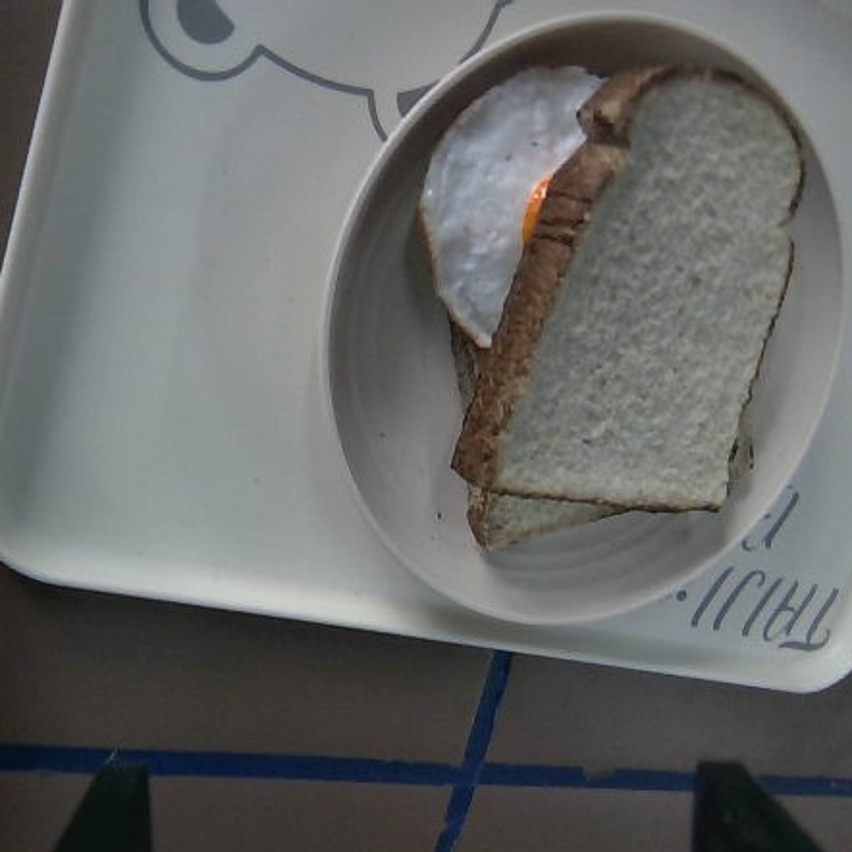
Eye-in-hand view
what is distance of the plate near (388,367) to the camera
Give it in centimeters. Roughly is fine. approx. 29 centimeters
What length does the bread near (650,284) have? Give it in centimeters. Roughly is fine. approx. 13 centimeters
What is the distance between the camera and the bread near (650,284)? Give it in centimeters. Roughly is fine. approx. 26 centimeters
